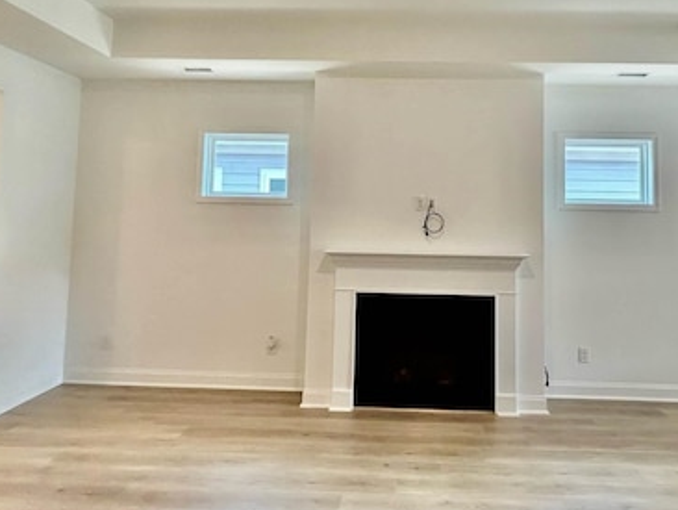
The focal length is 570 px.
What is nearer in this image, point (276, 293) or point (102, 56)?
point (102, 56)

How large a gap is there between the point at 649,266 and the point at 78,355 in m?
4.95

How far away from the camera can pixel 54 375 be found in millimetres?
5181

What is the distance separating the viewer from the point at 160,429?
4.14m

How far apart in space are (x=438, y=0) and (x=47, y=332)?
4.09 metres

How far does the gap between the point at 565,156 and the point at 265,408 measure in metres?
3.21

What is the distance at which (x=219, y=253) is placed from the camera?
5.05m

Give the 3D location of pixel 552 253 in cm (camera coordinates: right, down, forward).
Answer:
(184, -3, 471)

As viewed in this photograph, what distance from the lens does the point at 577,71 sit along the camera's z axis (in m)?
4.08

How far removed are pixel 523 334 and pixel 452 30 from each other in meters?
2.41

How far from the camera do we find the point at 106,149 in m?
5.14

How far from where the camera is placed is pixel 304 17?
3.98 meters

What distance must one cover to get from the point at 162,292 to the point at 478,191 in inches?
112

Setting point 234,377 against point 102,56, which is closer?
point 102,56

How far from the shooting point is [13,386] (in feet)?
15.3

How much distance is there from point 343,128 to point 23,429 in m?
3.07

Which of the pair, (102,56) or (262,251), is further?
(262,251)

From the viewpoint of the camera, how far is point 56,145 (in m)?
4.89

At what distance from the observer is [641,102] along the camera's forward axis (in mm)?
4541

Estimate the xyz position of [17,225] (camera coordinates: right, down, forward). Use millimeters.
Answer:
(-2409, -258, 4526)

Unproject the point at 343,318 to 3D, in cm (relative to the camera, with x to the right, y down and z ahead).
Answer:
(6, 48, 462)
